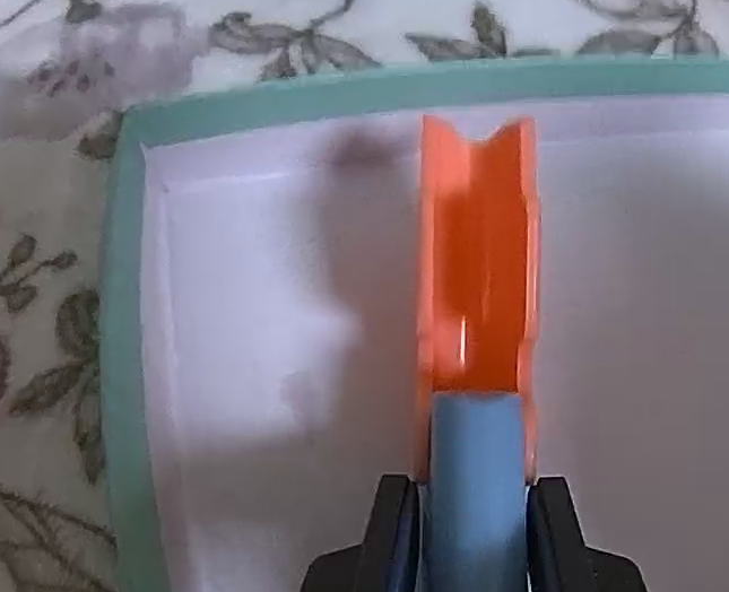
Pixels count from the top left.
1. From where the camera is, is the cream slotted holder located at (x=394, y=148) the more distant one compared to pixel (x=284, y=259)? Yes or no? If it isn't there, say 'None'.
None
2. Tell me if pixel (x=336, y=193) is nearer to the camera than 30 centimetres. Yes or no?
yes
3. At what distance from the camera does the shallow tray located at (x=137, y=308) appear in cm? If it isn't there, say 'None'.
13.6 centimetres
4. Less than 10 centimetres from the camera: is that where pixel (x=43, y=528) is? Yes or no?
no
